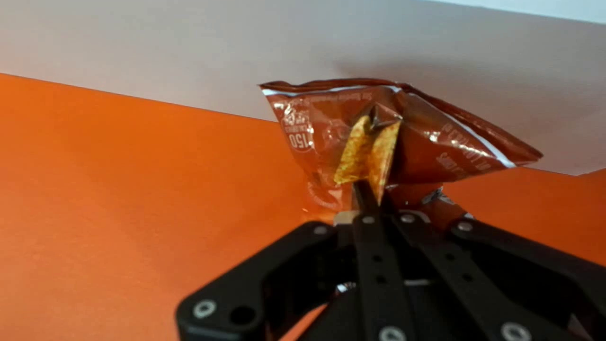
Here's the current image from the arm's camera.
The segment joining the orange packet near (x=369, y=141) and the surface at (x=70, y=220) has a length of 12.6 inches.
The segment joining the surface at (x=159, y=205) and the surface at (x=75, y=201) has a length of 3.3 inches.
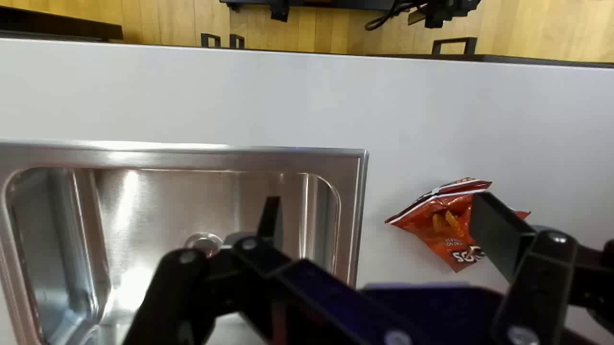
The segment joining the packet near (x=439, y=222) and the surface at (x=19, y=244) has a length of 21.9 inches.
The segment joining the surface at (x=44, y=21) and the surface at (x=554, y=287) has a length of 49.9 inches.
